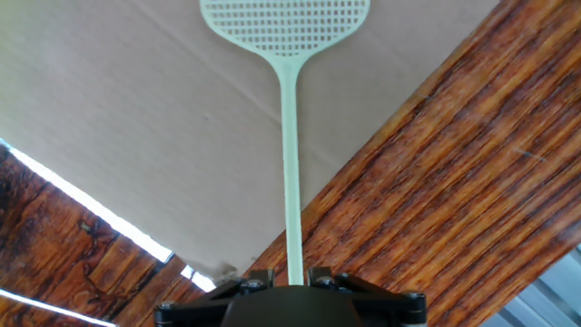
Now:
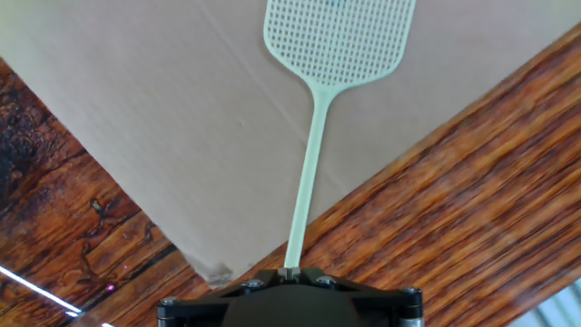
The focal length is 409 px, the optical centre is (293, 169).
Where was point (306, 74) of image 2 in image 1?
[262, 48]
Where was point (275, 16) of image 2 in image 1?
out of view
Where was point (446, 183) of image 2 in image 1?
[449, 135]
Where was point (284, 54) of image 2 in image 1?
[232, 32]
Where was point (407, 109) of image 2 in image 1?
[388, 63]
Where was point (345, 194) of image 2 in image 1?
[337, 169]
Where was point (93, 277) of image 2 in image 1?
[101, 295]
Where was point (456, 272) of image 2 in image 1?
[476, 228]
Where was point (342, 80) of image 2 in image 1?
[305, 47]
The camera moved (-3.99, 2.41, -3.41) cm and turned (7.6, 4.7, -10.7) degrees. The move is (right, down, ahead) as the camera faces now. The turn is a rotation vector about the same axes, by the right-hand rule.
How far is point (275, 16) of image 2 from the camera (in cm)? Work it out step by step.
In image 1: out of view, so can't triangulate
Estimated depth ≈ 30.8 cm
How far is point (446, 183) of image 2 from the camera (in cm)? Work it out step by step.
In image 1: (449, 135)
Lens distortion: small
With the camera's turn undone = (449, 135) rotated by (-7.6, -4.7, 10.7) degrees = (411, 215)
Parallax in x = 411 − 446 = -35 px
Pixels from centre = 411 − 293 = 118 px
Depth = (focal length × move right − pixels from centre × move ahead) ÷ parallax = (409 × (-3.99) − 118 × (-3.41)) ÷ (-35) = (-1631.91 − (-402.38)) ÷ (-35) = -1229.53 ÷ (-35) = 35.1 cm
